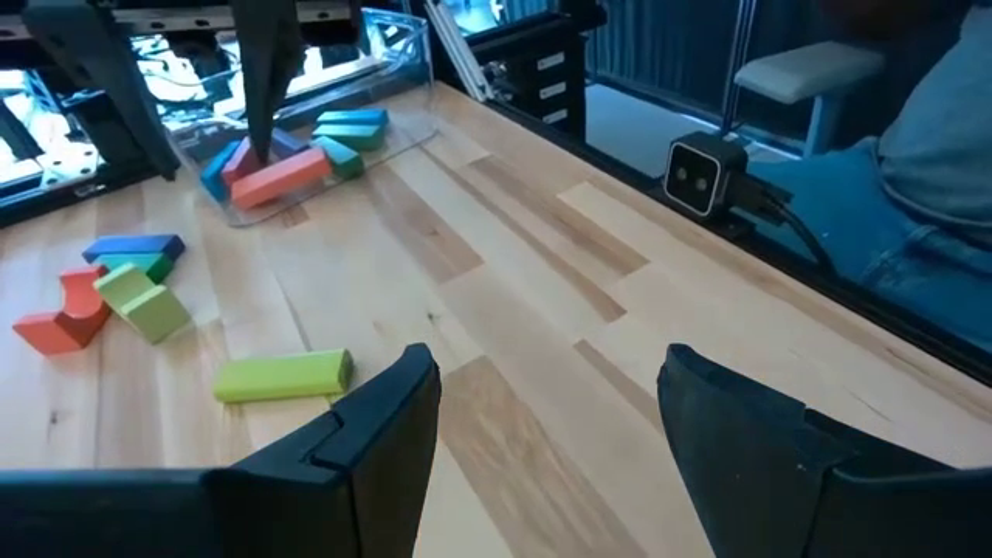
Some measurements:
Query: If I exchange the positions of the blue block near (166, 245) and the green block near (346, 160), which way does the green block near (346, 160) travel in this photo, right or left?
(A) left
(B) right
Result: (A) left
Query: To push the blue block near (166, 245) toward the green block near (346, 160), should I put my hand on the left or right side of the blue block near (166, 245), as seen from the camera?
(A) right
(B) left
Result: (B) left
Query: If this photo were turned upside down, which would then appear higher in it: the green block near (346, 160) or the blue block near (166, 245)?
(A) the blue block
(B) the green block
Result: (A) the blue block
